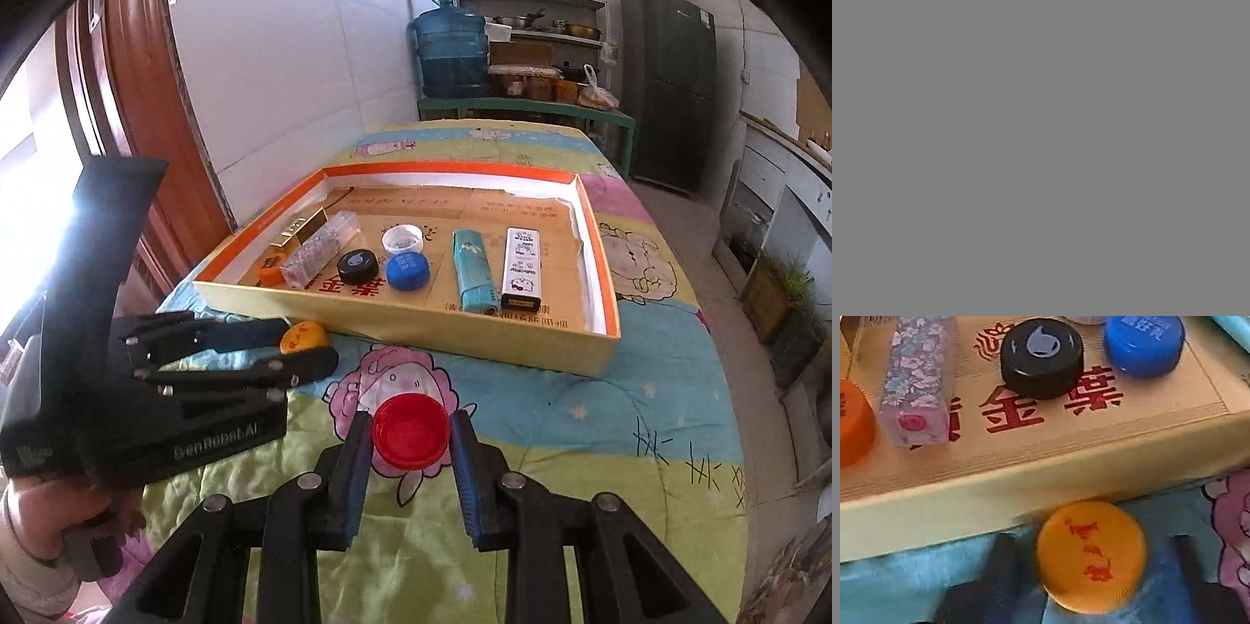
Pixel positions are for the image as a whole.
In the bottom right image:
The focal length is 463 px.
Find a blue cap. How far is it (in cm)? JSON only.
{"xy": [1144, 336], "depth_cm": 16.0}
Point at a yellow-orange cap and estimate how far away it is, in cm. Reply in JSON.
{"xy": [1094, 555], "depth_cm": 11.4}
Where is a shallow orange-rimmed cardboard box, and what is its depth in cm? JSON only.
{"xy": [1030, 484], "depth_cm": 10.9}
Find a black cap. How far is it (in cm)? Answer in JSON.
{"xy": [1043, 356], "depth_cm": 15.2}
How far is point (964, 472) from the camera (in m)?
0.14
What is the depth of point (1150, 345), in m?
0.16
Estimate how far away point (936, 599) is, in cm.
11.4
